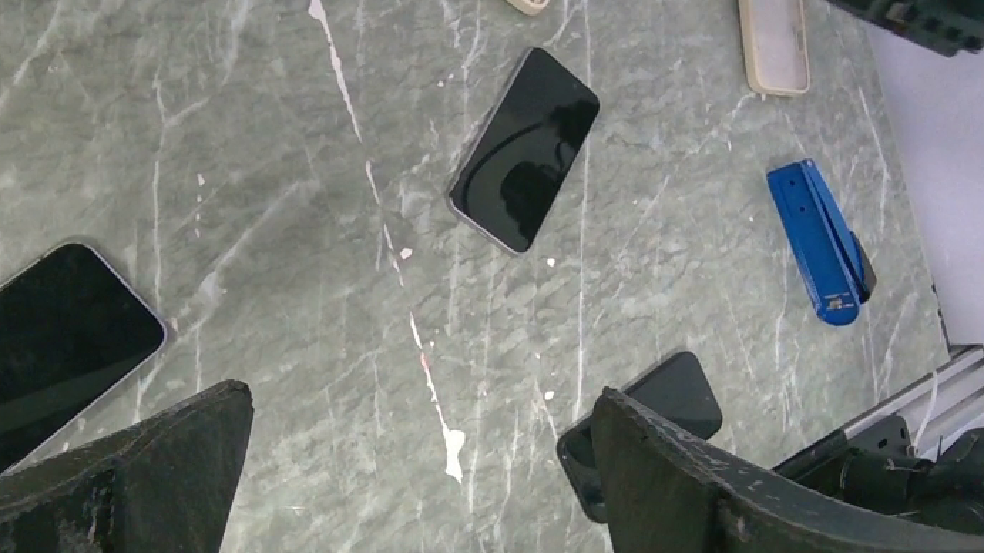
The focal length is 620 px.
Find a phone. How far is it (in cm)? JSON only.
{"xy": [527, 148], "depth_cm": 43.7}
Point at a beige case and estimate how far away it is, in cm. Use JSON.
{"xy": [771, 13], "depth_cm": 58.2}
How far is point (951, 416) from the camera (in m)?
0.655
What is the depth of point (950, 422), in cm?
65.2
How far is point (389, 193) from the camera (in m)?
0.395
